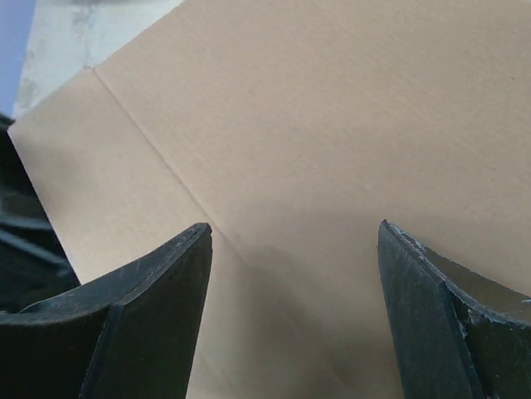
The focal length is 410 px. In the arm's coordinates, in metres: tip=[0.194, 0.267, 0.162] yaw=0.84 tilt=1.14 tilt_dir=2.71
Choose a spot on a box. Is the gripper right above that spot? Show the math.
Box: at (348, 83)
Going straight down, the gripper lands at: (347, 236)
Offset right in the picture: about -0.007 m
Offset up in the picture: about 0.084 m
Picture right, in the arm's axes = (cos(yaw), sin(yaw)) = (cos(0.84), sin(0.84)) = (0.667, 0.745)
Picture up, in the arm's axes = (-sin(yaw), cos(yaw)) = (-0.745, 0.667)
Move = offset right * picture right + offset up * picture up = -0.007 * (0.667, 0.745) + 0.084 * (-0.745, 0.667) = (-0.067, 0.051) m
New position = tip + move = (0.194, 0.267) + (-0.067, 0.051) = (0.127, 0.318) m
Distance to move = sqrt((-0.067)^2 + 0.051^2) = 0.084 m
Lined up (within 0.02 m)? 0.084 >= 0.02, so no
